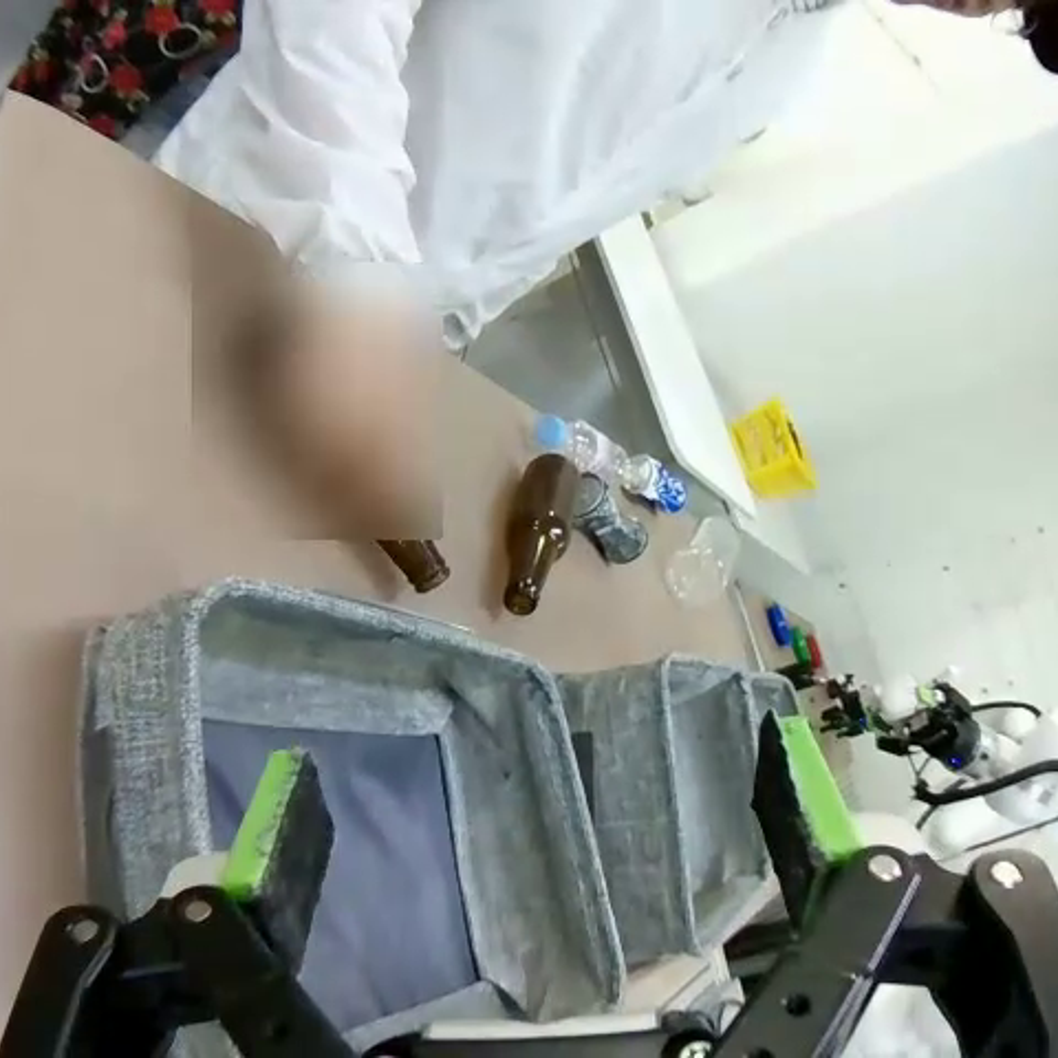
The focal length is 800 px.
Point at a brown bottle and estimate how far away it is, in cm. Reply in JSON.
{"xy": [543, 501], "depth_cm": 66.3}
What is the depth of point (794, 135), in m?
1.91
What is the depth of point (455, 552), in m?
0.59
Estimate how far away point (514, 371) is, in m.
2.41
